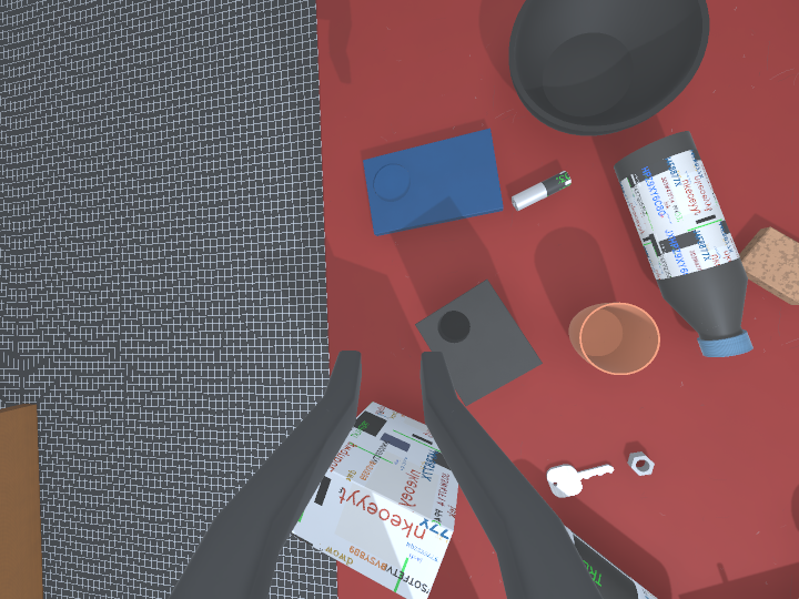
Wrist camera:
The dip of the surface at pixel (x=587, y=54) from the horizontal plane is 0 deg.
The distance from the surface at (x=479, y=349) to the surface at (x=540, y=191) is 15.8 centimetres.
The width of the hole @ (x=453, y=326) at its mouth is 2.5 centimetres.
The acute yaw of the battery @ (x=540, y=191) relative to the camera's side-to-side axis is 25 deg.
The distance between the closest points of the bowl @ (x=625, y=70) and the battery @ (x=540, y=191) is 3.0 centimetres.
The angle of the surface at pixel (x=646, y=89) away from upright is 45 deg.
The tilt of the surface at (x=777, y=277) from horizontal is 0 deg.
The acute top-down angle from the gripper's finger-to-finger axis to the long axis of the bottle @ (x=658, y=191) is 71 deg.
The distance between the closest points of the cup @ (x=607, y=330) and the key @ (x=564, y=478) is 9.5 centimetres.
